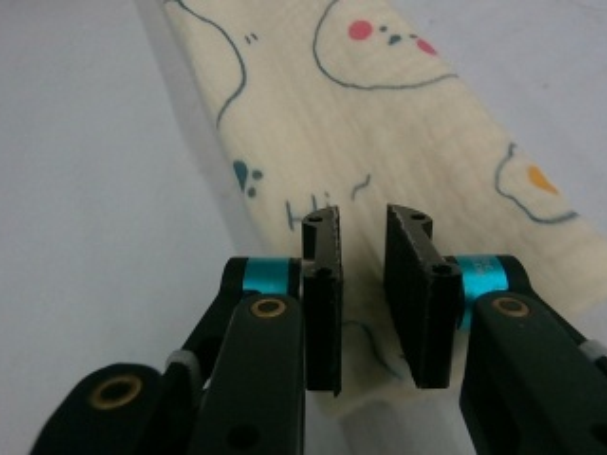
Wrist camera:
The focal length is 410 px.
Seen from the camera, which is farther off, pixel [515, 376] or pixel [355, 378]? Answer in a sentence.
Seen from the camera, of pixel [515, 376] and pixel [355, 378] the further one is pixel [355, 378].
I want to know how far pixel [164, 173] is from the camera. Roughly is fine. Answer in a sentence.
Looking through the camera, pixel [164, 173] is about 15 cm away.
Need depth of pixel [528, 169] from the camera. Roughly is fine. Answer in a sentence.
The image puts pixel [528, 169] at a depth of 10 cm.
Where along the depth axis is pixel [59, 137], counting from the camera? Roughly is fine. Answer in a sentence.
The depth of pixel [59, 137] is 17 cm.
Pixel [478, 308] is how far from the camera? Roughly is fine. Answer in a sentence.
In camera coordinates, pixel [478, 308] has a depth of 6 cm.
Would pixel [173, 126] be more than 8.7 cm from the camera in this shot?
yes
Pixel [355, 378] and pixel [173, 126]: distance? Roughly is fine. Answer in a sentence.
Measured point to point, pixel [355, 378] and pixel [173, 126] are 12 cm apart.
